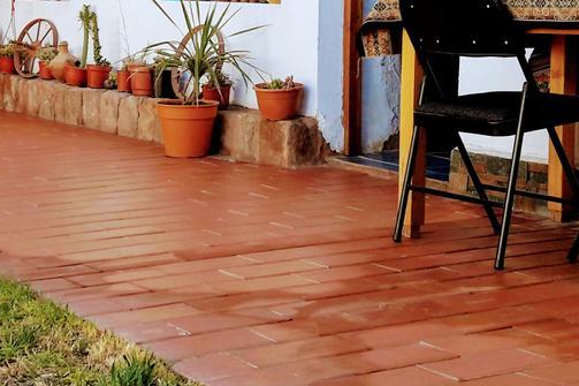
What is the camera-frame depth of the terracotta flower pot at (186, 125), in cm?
581.6
